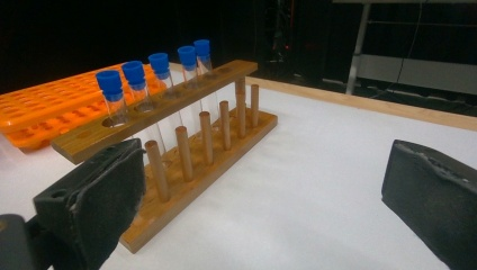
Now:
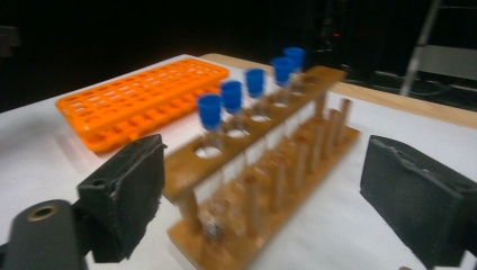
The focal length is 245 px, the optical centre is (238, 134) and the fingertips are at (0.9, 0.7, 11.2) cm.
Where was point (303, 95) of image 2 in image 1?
[213, 80]
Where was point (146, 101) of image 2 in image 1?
[78, 99]
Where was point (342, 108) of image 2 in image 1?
[252, 94]
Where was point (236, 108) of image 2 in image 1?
[141, 84]
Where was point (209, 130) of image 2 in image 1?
[113, 101]
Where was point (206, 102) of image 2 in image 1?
[104, 75]
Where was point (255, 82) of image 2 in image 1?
[160, 64]
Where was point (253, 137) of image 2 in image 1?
[161, 112]
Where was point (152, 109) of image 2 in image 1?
[85, 106]
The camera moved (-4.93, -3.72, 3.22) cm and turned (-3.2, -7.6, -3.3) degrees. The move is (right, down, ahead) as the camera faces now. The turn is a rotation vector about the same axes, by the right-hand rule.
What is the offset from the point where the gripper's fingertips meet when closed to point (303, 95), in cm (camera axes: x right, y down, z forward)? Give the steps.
In image 1: (213, 80)
Lens distortion: small
With the camera's turn undone = (213, 80) rotated by (3.2, 7.6, 3.3) degrees = (249, 65)
Parallax in x = 249 - 303 = -54 px
Pixels from centre = 249 - 238 = 11 px
Depth = (focal length × move right - pixels from centre × move ahead) / parallax = (245 × (-4.93) - 11 × 3.22) / (-54) = (-1207.85 - 35.42) / (-54) = -1243.27 / (-54) = 23.0 cm
Right of the camera = (x - centre x) × depth / focal length = (303 - 238) × 23.0 / 245 = 6.1 cm
Down from the camera = (y - centre y) × depth / focal length = (95 - 134) × 23.0 / 245 = -3.7 cm
Offset = (right, down, depth) - fingertips = (6.1, -3.7, 23.0) - (0.9, 0.7, 11.2) = (5.2, -4.4, 11.8) cm
Between the fingers? no
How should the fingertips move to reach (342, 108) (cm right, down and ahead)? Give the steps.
In image 1: (252, 94)
Lens distortion: small
With the camera's turn undone = (252, 94) rotated by (3.2, 7.6, 3.3) degrees = (288, 81)
Parallax in x = 288 - 342 = -54 px
Pixels from centre = 288 - 238 = 50 px
Depth = (focal length × move right - pixels from centre × move ahead) / parallax = (245 × (-4.93) - 50 × 3.22) / (-54) = (-1207.85 - 161) / (-54) = -1368.85 / (-54) = 25.3 cm
Right of the camera = (x - centre x) × depth / focal length = (342 - 238) × 25.3 / 245 = 10.7 cm
Down from the camera = (y - centre y) × depth / focal length = (108 - 134) × 25.3 / 245 = -2.7 cm
Offset = (right, down, depth) - fingertips = (10.7, -2.7, 25.3) - (0.9, 0.7, 11.2) = (9.8, -3.4, 14.1) cm
Between the fingers? no
